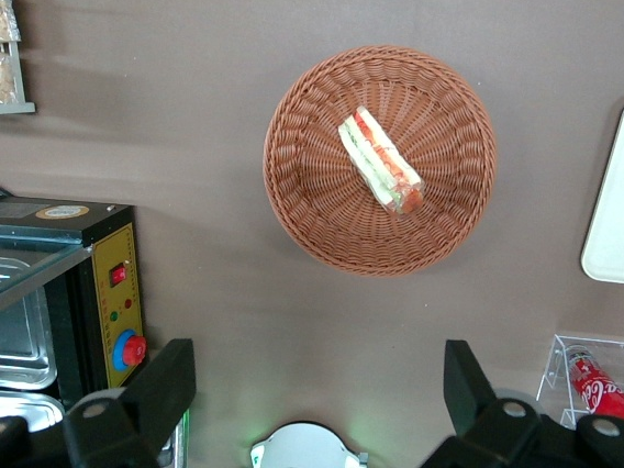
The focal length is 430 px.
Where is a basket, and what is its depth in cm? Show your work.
Position in the image: (298, 176)
Edge pixels: (263, 160), (496, 160)
Size in the image = 496 - 263 = 233 px
Physical size: about 29.1 cm
Distance from the camera = focal length * physical size / size in the image = 430 * 29.1 / 233 = 53.7 cm
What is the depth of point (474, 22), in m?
0.53
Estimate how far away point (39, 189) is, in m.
0.62
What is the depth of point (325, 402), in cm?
70.2
